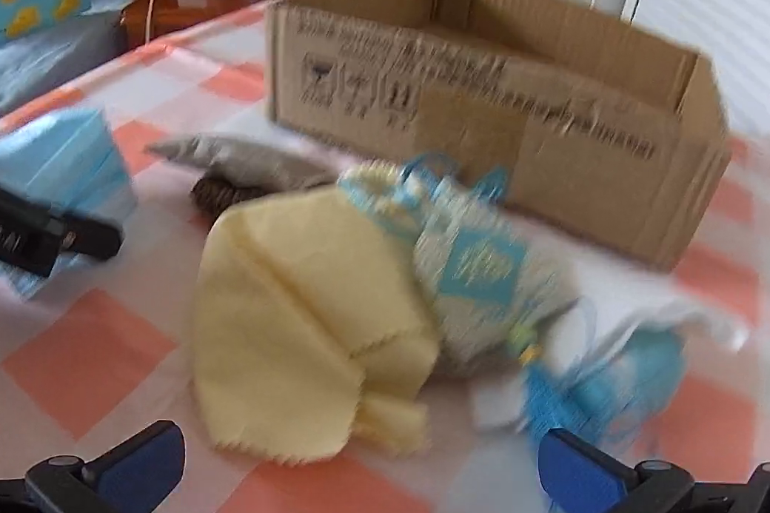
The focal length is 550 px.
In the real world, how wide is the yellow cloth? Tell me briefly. Just about 3.3 inches.
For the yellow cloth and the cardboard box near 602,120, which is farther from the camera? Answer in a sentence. I'd go with the cardboard box.
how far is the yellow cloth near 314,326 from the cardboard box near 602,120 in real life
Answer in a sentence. They're about 6.4 inches apart.
